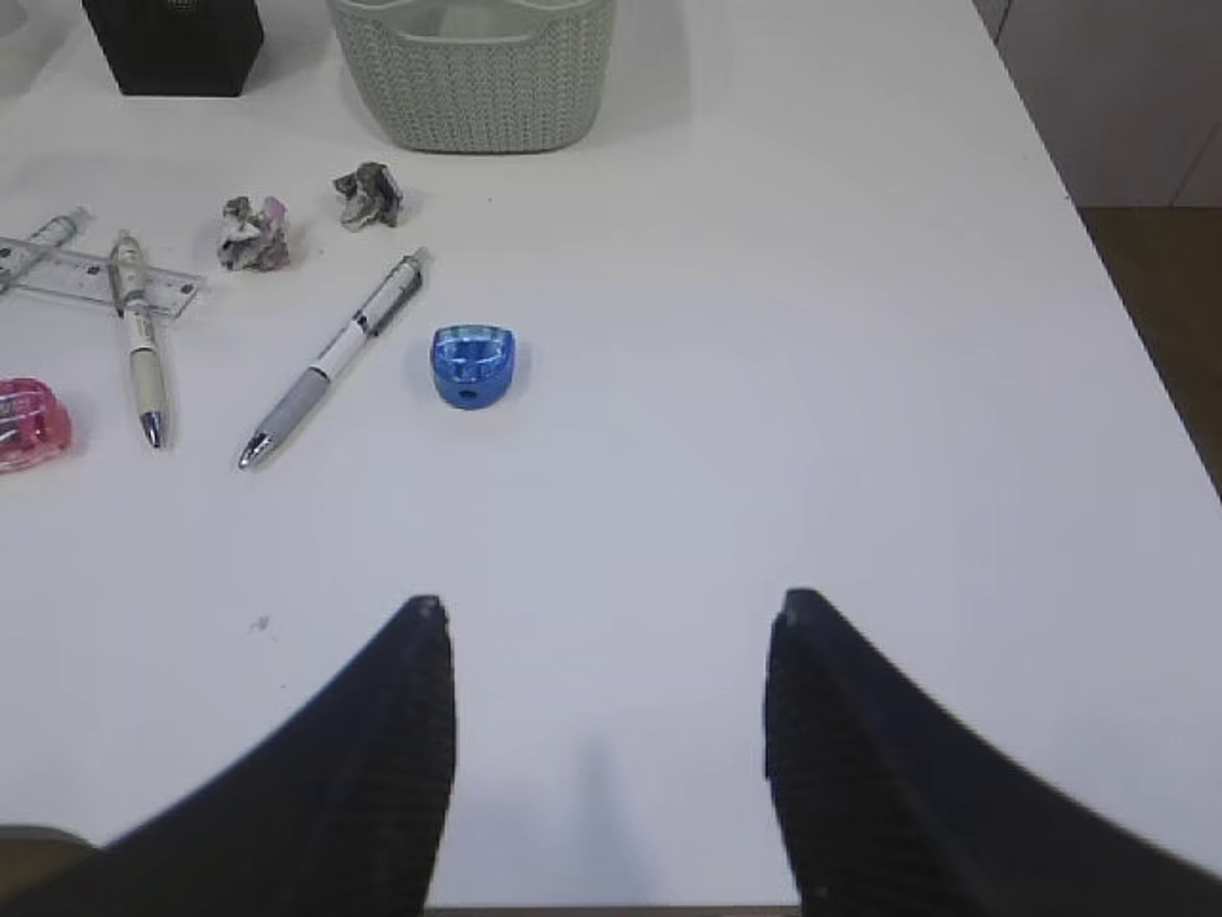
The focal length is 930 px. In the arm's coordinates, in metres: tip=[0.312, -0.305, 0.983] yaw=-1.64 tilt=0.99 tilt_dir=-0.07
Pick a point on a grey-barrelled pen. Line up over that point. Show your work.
Grey-barrelled pen: at (405, 277)
Where the gripper would land: (588, 861)
Offset right in the image ≈ -0.090 m
Offset up in the image ≈ 0.267 m
Image right, in the arm's axes = (cos(yaw), sin(yaw)) = (cos(-1.64), sin(-1.64)) = (-0.069, -0.998)
Image up, in the arm's axes = (-sin(yaw), cos(yaw)) = (0.998, -0.069)
Move = offset right × image right + offset up × image up = -0.090 × (-0.069, -0.998) + 0.267 × (0.998, -0.069) = (0.273, 0.071) m
Goal = tip + move = (0.312, -0.305) + (0.273, 0.071) = (0.585, -0.234) m
Length of the move = √(0.273² + 0.071²) = 0.282 m
Lined up before the move (within 0.02 m)? 0.282 ≥ 0.02, so no
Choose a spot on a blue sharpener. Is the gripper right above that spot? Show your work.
Blue sharpener: at (472, 354)
Where the gripper would land: (588, 861)
Offset right in the image ≈ -0.053 m
Offset up in the image ≈ 0.212 m
Image right, in the arm's axes = (cos(yaw), sin(yaw)) = (cos(-1.64), sin(-1.64)) = (-0.069, -0.998)
Image up, in the arm's axes = (-sin(yaw), cos(yaw)) = (0.998, -0.069)
Move = offset right × image right + offset up × image up = -0.053 × (-0.069, -0.998) + 0.212 × (0.998, -0.069) = (0.215, 0.038) m
Goal = tip + move = (0.312, -0.305) + (0.215, 0.038) = (0.527, -0.267) m
Length of the move = √(0.215² + 0.038²) = 0.218 m
Lined up (within 0.02 m)? 0.218 ≥ 0.02, so no
